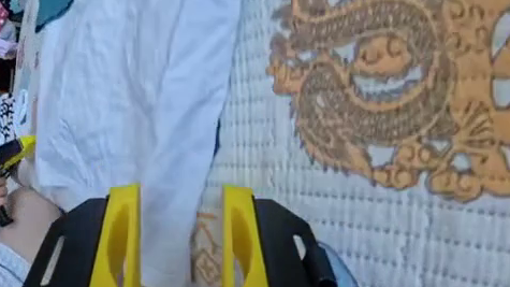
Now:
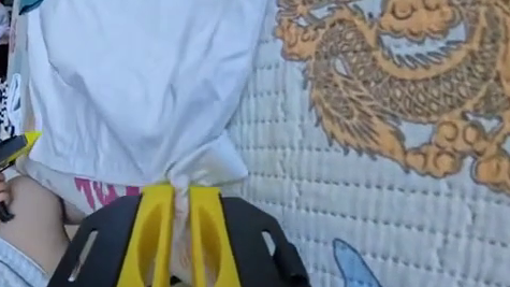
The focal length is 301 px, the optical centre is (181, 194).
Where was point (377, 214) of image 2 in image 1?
[351, 220]
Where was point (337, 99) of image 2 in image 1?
[317, 127]
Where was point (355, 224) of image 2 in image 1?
[334, 228]
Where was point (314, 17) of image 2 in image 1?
[300, 60]
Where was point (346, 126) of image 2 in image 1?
[324, 149]
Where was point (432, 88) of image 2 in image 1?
[393, 118]
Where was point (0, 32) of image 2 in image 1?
[7, 48]
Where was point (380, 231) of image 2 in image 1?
[354, 234]
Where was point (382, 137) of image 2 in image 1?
[354, 157]
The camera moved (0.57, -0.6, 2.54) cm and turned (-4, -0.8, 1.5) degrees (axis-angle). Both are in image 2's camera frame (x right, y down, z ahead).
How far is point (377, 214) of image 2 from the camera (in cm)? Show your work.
Match in image 1: (351, 220)
Lens distortion: too large to triangulate
Depth by eye: about 9.5 cm
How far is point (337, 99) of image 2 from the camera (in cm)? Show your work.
Match in image 1: (317, 127)
Lens distortion: too large to triangulate
Depth by eye: about 10.4 cm
